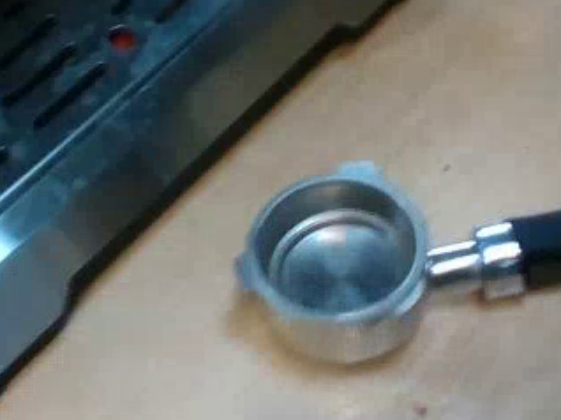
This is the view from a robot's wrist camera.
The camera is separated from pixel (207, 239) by 40 cm.
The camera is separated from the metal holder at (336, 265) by 36 cm.
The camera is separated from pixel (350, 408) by 36 cm.
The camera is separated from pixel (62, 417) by 36 cm.
